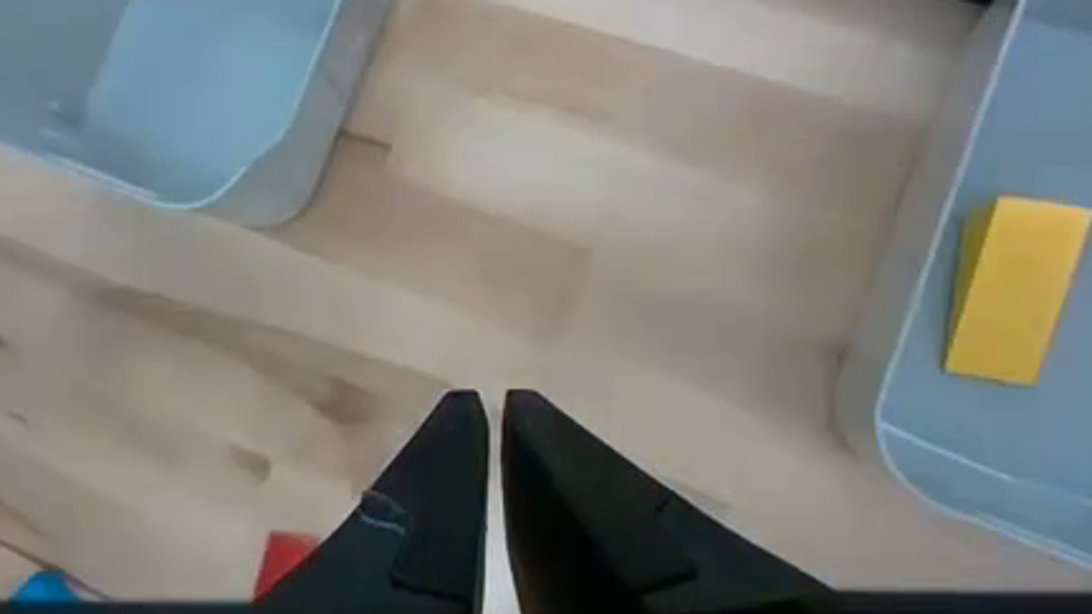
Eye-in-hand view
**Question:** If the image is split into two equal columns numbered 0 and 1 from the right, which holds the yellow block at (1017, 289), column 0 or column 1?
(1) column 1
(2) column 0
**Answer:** 2

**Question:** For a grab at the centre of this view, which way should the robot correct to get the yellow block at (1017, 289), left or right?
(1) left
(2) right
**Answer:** 2

